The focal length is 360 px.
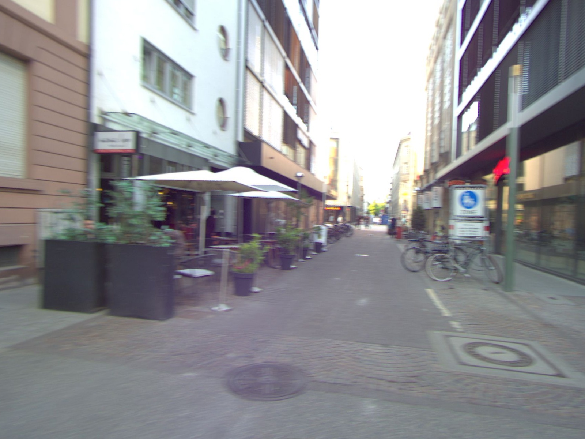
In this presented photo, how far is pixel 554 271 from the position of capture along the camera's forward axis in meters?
9.52

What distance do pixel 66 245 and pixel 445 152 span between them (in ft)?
81.6

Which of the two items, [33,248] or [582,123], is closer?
[33,248]

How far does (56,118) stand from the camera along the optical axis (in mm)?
7382

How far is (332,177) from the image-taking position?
71651mm

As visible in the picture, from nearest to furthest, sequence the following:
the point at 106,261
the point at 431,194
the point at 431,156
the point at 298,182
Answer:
the point at 106,261, the point at 298,182, the point at 431,194, the point at 431,156

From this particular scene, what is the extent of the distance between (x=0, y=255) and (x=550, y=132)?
541 inches

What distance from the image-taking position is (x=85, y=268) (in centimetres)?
512

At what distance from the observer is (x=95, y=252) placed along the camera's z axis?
5.17 m

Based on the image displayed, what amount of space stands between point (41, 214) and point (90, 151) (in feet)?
6.45

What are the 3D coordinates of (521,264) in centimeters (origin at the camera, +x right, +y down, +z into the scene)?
(702, 133, 1098)

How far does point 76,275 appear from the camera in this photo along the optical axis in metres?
5.11

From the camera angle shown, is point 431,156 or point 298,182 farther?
point 431,156

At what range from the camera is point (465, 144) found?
19.7m

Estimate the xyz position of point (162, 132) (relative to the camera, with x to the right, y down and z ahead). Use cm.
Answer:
(-396, -255, 1105)

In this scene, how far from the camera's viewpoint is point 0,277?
20.7 feet

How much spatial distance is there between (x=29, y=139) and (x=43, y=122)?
424 millimetres

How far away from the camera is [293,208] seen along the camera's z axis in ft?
60.8

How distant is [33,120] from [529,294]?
994 centimetres

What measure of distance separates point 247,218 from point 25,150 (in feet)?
40.3

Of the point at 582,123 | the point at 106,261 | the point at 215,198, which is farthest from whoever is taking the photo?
the point at 215,198

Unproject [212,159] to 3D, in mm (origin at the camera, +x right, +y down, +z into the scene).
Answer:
(-3156, -2290, 14360)

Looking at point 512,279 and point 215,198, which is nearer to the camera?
point 512,279
